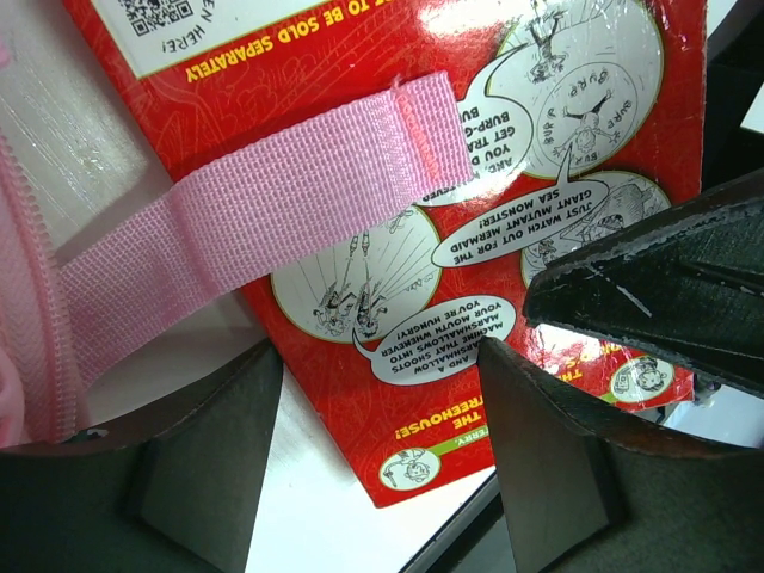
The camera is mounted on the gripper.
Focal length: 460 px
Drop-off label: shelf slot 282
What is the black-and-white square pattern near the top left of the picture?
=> A QR code
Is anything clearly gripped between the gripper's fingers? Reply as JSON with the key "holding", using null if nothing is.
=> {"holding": null}
The gripper must shift which way to line up with the strap seen at x=240, y=228, left or right?
=> left
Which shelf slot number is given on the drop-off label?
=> The drop-off label gives shelf slot 282.
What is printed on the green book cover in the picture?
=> The cover is red, not green; it has cartoons and speech bubbles.
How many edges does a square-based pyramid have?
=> Eight edges
Is the gap between the fingertips and the red book seen at x=359, y=72 smaller than 2 inches?
=> No
